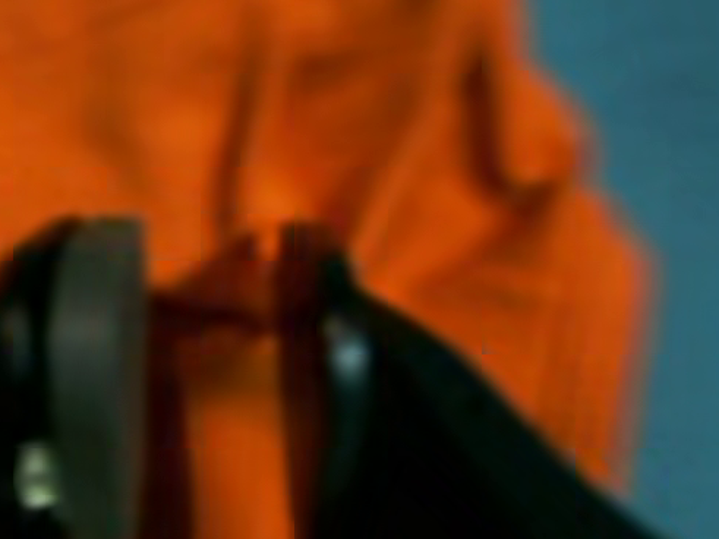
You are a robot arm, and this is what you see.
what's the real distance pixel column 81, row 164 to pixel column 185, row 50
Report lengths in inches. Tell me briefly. Just about 1.0 in.
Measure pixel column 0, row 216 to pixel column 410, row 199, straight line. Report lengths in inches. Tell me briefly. Around 2.6 in.
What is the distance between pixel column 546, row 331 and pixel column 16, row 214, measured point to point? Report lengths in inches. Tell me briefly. Estimated: 3.3 in.
